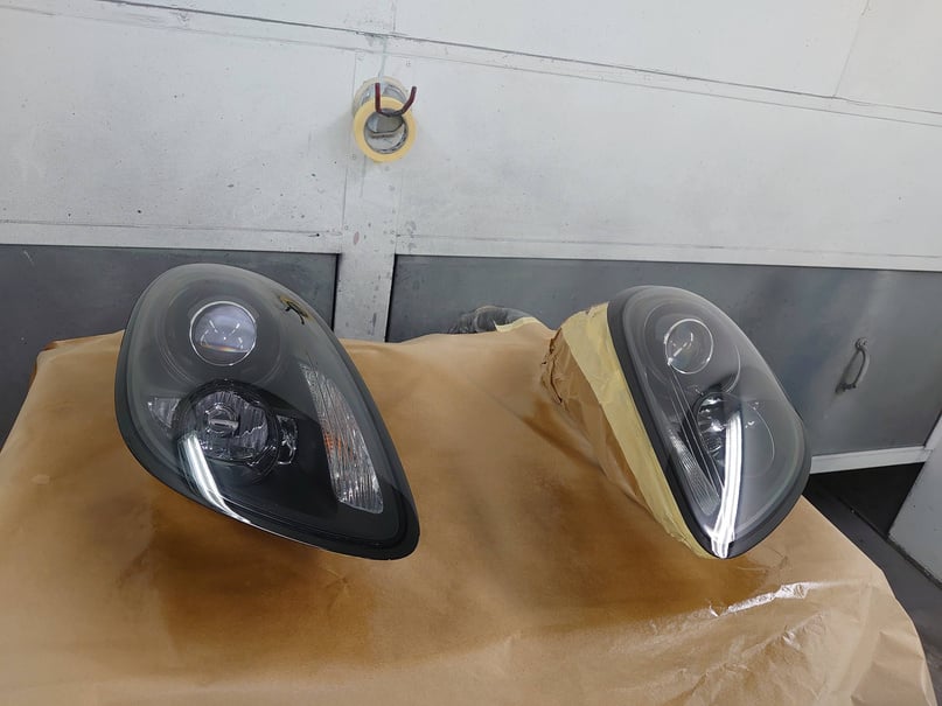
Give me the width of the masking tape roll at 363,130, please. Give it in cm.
12.4
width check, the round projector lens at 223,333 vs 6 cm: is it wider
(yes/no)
yes
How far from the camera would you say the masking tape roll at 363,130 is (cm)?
197.6
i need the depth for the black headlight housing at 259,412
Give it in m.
1.267
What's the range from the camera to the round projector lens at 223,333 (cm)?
129.3
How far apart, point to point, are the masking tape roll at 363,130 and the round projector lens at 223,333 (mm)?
806
